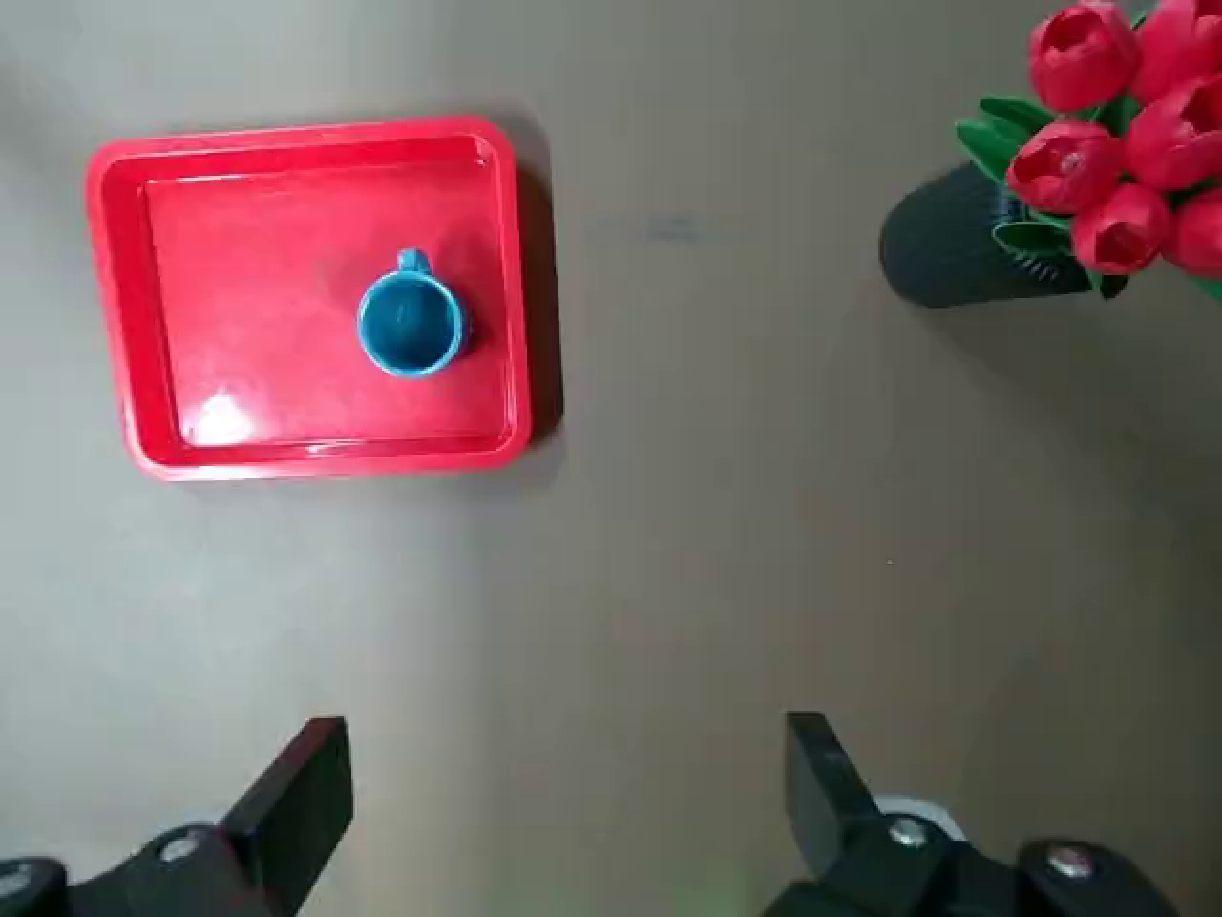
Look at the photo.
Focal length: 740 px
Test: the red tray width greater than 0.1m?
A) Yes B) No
A
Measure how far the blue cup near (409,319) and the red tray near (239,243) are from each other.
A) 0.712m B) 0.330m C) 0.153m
C
